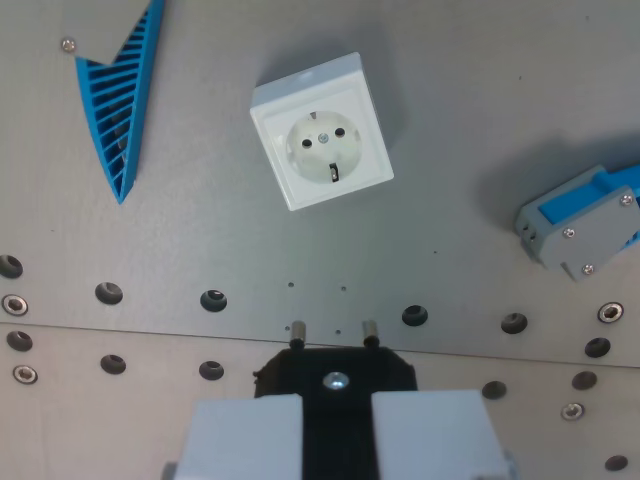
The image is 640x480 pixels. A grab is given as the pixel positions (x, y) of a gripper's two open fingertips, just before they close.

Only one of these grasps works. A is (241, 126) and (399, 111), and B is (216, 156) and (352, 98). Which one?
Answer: A

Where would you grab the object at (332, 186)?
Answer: [[255, 151], [394, 104]]

